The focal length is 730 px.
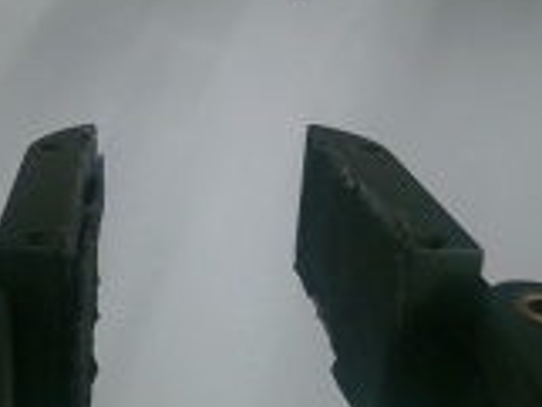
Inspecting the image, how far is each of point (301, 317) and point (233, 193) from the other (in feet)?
0.143

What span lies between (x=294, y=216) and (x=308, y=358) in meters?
0.044

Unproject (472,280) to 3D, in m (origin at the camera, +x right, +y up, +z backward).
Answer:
(0.020, -0.008, -0.082)

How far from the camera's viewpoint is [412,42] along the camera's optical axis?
275mm

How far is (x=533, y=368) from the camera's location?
0.069 m

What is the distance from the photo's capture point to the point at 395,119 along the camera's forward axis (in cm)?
26.0

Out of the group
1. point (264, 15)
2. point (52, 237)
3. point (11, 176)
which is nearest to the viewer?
point (52, 237)

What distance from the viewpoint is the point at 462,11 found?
0.285 metres

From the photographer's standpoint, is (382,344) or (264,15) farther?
(264,15)

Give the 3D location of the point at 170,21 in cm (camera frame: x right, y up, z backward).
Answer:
(-3.6, 6.5, -25.6)

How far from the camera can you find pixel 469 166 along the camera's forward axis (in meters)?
0.259

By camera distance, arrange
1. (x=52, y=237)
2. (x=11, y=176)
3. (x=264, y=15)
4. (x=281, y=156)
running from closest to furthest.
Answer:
(x=52, y=237) → (x=11, y=176) → (x=281, y=156) → (x=264, y=15)

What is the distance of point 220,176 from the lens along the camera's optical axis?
0.780 ft

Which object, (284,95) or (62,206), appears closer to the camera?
(62,206)

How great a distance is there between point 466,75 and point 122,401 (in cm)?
16.4

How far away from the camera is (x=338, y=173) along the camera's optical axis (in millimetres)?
97

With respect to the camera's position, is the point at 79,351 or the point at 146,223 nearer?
the point at 79,351

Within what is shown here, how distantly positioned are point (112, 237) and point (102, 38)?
0.242 feet

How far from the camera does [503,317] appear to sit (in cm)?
7.6

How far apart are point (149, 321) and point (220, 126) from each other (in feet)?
0.229

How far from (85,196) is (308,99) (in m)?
0.173

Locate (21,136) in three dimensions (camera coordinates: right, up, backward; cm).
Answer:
(-8.1, 2.2, -22.8)

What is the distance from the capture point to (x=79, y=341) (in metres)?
0.078
